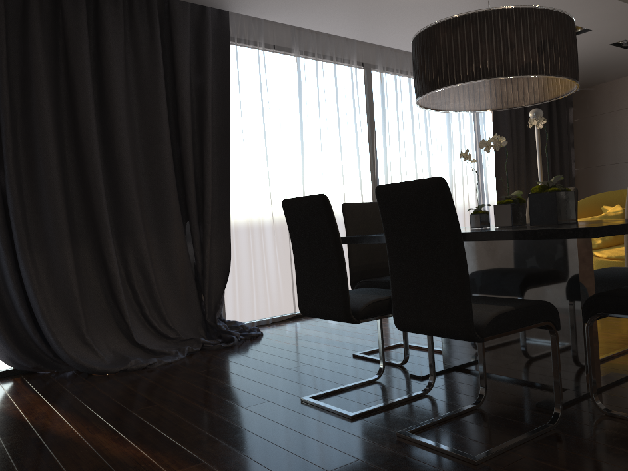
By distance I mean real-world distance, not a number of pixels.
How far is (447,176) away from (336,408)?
15.2 ft

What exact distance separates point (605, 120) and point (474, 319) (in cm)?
670

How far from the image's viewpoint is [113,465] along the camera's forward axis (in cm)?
227

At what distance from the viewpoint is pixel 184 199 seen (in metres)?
4.71

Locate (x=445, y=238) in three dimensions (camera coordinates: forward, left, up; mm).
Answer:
(1938, -441, -9)

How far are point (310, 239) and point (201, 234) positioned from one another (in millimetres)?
2283

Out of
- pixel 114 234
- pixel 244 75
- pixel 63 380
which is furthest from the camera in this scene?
pixel 244 75

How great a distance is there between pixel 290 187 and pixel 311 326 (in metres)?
1.31

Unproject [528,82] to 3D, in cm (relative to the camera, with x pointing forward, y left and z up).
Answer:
(258, -98, 70)

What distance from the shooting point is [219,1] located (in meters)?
4.33

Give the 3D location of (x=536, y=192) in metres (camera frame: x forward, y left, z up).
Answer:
(2.58, -1.01, 0.19)

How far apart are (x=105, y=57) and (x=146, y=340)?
1961 millimetres

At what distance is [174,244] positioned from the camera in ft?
14.8

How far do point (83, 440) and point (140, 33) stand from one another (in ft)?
9.64

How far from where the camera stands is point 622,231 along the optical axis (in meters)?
2.01

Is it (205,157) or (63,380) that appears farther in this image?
(205,157)

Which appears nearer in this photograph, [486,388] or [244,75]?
[486,388]

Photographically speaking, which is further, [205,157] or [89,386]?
[205,157]

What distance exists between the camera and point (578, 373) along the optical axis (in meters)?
2.49

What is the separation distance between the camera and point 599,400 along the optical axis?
226 centimetres

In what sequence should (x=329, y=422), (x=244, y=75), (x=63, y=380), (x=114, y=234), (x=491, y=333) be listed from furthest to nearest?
(x=244, y=75) → (x=114, y=234) → (x=63, y=380) → (x=329, y=422) → (x=491, y=333)

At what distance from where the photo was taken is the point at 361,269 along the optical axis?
367 cm

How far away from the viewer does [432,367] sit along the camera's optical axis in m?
2.76
